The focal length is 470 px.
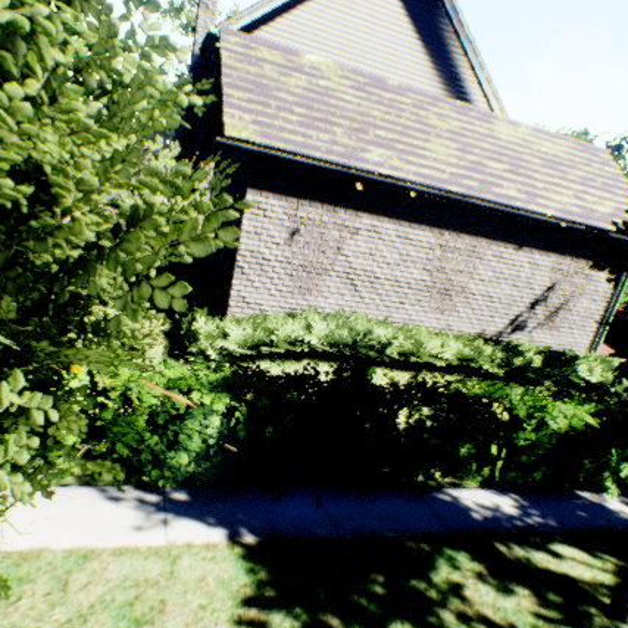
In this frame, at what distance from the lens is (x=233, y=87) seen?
960 cm

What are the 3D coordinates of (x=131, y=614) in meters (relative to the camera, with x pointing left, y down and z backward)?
(1.74, 2.87, -4.08)

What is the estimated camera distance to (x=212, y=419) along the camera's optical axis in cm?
597

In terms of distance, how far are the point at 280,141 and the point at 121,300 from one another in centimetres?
780

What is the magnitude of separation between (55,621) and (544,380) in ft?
36.9

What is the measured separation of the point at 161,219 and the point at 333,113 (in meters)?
9.13

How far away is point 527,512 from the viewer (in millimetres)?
7664

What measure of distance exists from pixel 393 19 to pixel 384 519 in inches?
639

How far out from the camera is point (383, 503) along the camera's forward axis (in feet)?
22.8

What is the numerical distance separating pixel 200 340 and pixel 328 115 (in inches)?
212

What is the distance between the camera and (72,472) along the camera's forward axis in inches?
237

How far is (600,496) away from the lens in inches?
349

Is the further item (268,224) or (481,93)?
(481,93)

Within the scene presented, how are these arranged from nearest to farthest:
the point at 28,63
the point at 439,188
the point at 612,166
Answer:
the point at 28,63 → the point at 439,188 → the point at 612,166

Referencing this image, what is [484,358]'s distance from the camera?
36.3 feet

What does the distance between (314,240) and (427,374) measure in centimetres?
394

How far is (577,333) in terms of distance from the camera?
13.0m

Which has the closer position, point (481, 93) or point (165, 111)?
point (165, 111)

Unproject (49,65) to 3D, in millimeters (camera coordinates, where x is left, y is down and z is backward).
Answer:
(1108, -1022, -2020)

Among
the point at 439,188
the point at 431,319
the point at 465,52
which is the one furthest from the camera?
the point at 465,52

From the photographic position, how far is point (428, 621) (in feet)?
16.0

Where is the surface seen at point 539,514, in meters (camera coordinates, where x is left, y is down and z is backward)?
(-3.70, 3.33, -7.70)

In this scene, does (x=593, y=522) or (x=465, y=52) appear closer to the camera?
(x=593, y=522)
